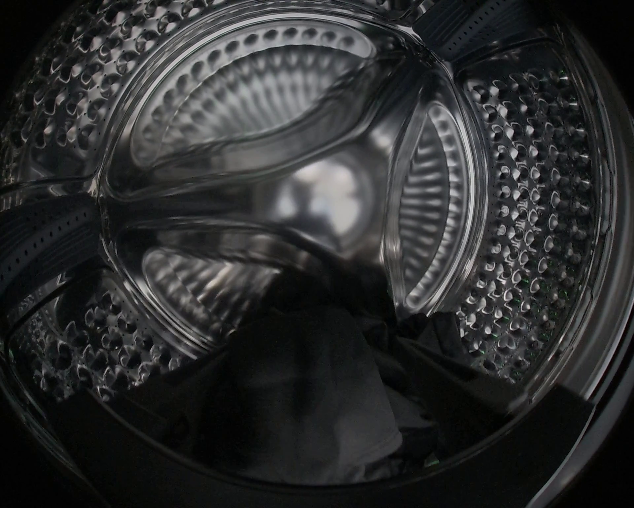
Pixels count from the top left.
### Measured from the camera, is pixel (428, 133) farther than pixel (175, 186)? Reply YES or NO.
YES

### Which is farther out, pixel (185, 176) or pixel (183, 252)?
pixel (183, 252)

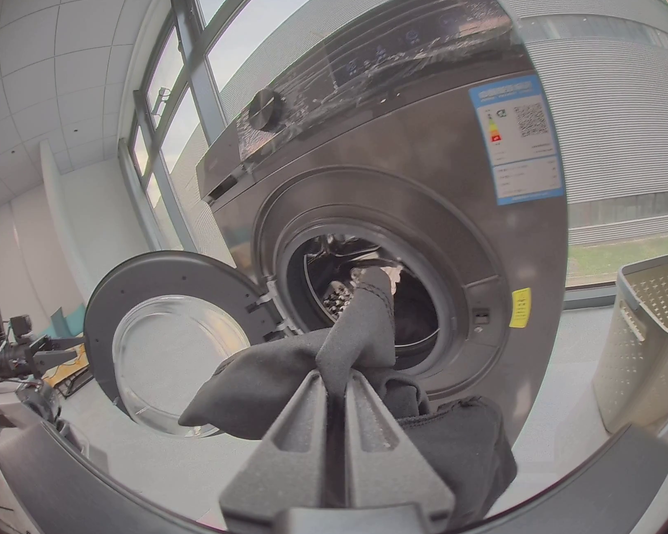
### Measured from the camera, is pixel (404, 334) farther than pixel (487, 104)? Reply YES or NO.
YES

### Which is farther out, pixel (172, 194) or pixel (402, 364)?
pixel (172, 194)

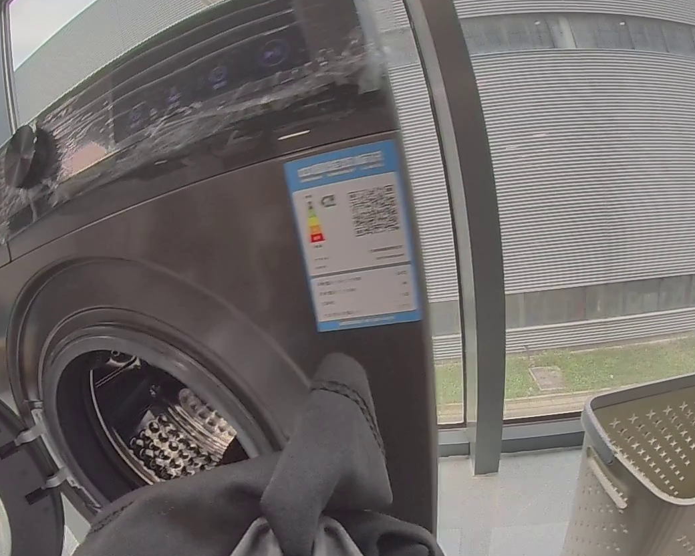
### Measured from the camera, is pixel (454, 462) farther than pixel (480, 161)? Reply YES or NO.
YES

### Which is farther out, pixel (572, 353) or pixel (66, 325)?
pixel (572, 353)

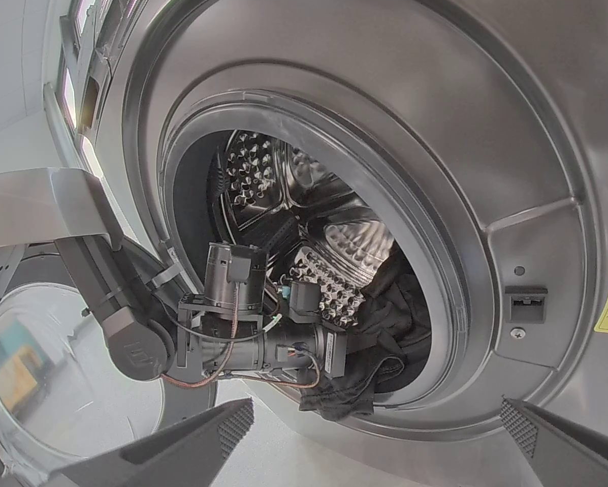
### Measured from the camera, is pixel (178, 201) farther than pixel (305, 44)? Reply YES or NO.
YES

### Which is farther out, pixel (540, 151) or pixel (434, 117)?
pixel (434, 117)

